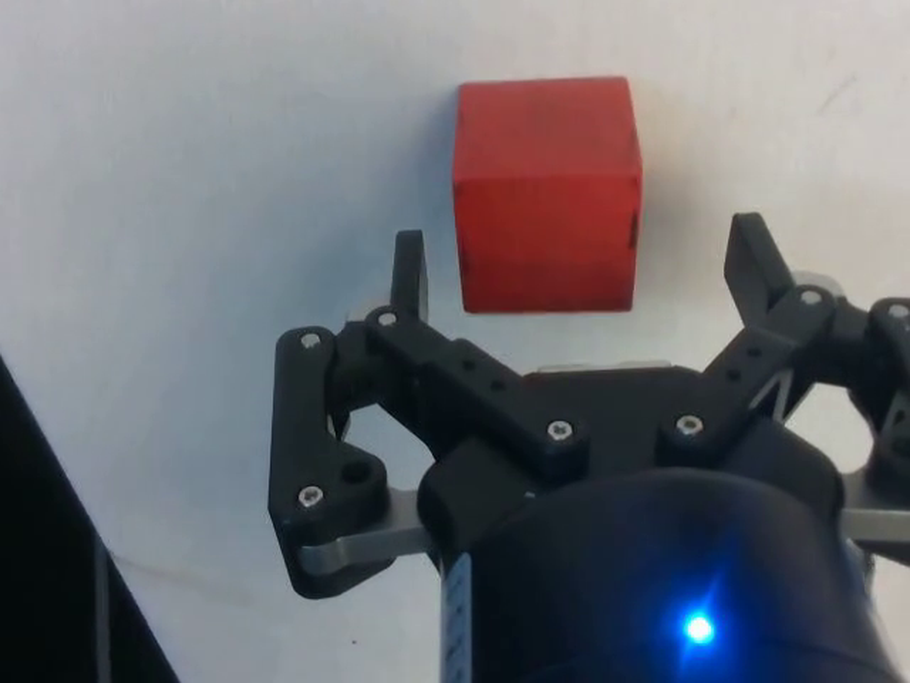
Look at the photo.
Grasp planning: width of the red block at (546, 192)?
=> Approximately 5.0 centimeters.
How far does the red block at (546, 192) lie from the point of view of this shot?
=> Approximately 22.8 centimeters.
